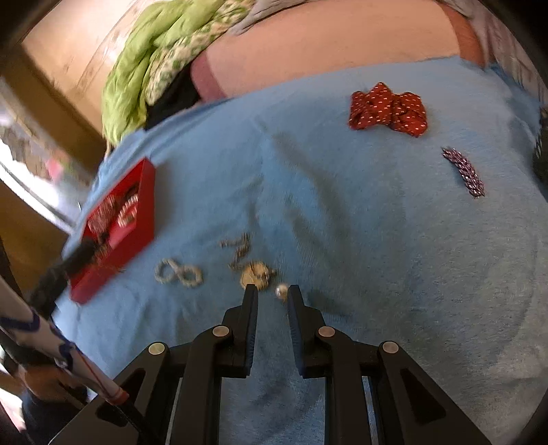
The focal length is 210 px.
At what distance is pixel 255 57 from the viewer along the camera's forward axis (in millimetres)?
363

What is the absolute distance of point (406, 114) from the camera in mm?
148

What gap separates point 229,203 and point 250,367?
6.97 inches

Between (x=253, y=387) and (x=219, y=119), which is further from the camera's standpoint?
(x=219, y=119)

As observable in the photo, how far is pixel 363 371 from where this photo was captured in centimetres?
6.3

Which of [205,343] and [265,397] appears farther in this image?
[265,397]

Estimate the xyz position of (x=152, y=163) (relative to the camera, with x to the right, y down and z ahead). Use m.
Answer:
(-0.254, -0.156, 0.382)

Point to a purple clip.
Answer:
[462, 170]

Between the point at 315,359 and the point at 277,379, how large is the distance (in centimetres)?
6.4

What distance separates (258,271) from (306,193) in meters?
0.079

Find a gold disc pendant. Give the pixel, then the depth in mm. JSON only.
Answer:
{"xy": [255, 274], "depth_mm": 162}

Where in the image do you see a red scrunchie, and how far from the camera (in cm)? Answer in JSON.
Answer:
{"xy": [387, 109], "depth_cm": 15.5}

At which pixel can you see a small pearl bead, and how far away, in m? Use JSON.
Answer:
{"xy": [281, 291], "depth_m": 0.144}

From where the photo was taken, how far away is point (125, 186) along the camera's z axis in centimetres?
38.6

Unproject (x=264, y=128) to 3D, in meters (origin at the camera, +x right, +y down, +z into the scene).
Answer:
(-0.008, -0.154, 0.274)

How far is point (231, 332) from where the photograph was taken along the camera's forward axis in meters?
0.077

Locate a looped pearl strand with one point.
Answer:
(178,271)

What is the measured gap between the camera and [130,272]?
24.1 cm

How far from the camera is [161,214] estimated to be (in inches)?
10.84

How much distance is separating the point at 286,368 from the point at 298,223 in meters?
0.110

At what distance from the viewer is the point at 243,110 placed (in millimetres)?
355

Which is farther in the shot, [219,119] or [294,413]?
[219,119]
